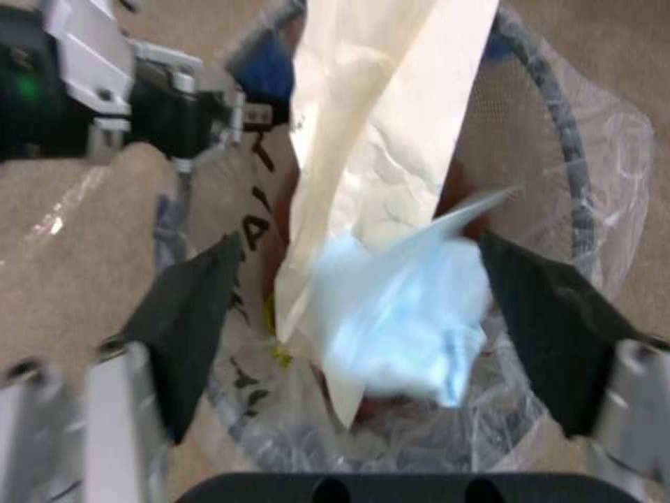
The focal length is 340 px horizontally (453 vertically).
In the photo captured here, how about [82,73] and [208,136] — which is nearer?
[82,73]

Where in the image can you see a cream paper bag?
(377,140)

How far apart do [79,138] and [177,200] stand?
0.178ft

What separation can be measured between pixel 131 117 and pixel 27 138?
40 millimetres

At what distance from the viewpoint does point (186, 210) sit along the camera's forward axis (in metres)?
0.209

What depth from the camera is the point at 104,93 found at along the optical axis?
6.07 inches

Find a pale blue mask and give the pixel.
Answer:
(398, 322)

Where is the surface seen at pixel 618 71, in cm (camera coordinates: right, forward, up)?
(66.2, 79.3, 31.6)

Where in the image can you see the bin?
(557, 161)

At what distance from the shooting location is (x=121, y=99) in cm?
15.8

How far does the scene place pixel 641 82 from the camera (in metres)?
0.783

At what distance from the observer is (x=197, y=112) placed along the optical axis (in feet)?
0.589

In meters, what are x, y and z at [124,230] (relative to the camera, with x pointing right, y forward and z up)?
(-0.369, 0.594, 0.028)

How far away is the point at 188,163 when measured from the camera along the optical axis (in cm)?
18.9

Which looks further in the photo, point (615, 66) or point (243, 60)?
point (615, 66)

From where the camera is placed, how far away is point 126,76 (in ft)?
0.518

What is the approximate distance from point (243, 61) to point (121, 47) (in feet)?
0.286

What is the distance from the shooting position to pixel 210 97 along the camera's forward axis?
0.190m

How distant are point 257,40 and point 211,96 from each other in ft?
0.208

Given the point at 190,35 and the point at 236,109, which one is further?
the point at 190,35
